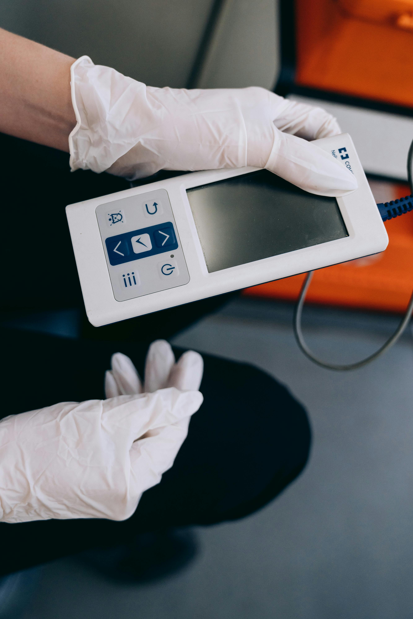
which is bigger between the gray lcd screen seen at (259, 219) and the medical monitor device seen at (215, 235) the medical monitor device
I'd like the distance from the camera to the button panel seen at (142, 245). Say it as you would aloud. twenty-two centimetres
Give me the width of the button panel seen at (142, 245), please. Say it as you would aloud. four centimetres
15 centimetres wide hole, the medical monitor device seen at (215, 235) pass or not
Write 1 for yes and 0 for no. 1
